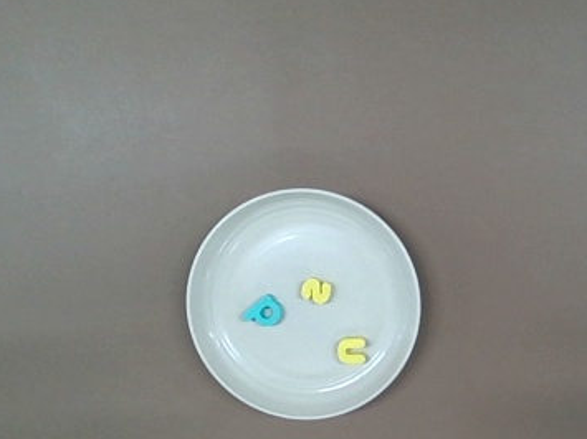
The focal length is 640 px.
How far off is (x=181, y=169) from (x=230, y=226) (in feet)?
0.233

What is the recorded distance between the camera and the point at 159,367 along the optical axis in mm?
591

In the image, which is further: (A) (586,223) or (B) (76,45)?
(B) (76,45)

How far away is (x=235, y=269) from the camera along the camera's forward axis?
56.6 centimetres

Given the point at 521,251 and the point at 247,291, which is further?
the point at 247,291

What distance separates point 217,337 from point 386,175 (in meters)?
0.204

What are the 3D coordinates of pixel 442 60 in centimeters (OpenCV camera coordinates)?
(12.4, -13.1, 53.3)

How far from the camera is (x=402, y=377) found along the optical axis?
55.2 cm

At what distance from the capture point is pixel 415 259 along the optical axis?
1.788 ft

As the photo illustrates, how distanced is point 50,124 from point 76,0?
0.107 m

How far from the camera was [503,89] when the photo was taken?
52.5 cm

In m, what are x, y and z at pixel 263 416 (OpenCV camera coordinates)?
(-0.027, 0.181, 0.577)

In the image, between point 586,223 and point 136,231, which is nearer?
point 586,223

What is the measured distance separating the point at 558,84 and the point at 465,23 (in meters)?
0.091

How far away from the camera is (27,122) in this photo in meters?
0.598

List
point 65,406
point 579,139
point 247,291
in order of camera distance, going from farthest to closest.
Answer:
1. point 65,406
2. point 247,291
3. point 579,139

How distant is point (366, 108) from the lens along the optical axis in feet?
1.791

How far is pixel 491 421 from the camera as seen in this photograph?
54.0 cm

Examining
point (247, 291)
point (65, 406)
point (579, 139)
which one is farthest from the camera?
point (65, 406)

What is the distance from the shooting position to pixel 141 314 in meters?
0.591

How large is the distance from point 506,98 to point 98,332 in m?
0.415

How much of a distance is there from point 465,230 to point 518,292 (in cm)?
7.1

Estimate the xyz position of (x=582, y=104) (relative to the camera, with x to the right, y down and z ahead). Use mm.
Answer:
(238, -95, 514)
